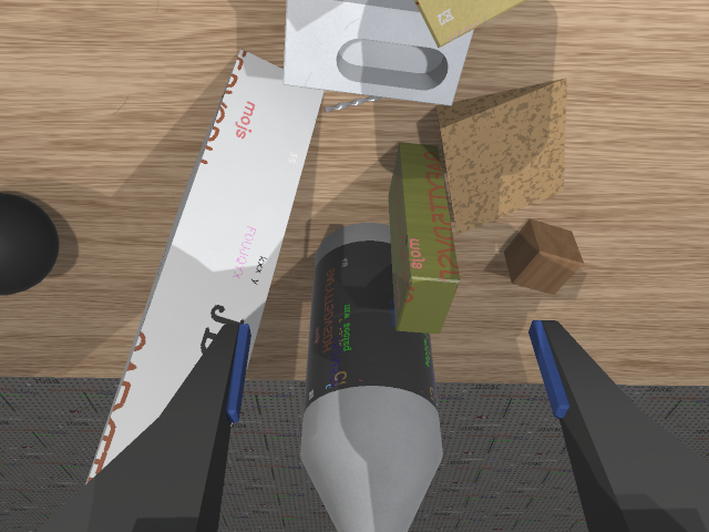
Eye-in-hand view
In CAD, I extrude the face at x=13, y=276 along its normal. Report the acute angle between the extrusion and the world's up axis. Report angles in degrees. 36°.
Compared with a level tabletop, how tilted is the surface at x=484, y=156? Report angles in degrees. 18°.
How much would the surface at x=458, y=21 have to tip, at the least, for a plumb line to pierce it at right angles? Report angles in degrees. 0°.
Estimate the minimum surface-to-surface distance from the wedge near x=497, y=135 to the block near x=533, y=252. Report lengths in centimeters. 1.5 centimeters.
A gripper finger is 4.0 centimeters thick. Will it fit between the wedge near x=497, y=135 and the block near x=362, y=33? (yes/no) No.
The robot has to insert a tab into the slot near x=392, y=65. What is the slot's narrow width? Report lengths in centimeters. 1.7 centimeters.
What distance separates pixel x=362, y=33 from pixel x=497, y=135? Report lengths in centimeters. 9.7 centimeters.
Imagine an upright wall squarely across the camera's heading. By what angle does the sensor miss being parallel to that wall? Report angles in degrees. 43°.
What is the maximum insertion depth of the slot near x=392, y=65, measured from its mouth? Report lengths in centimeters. 1.3 centimeters.
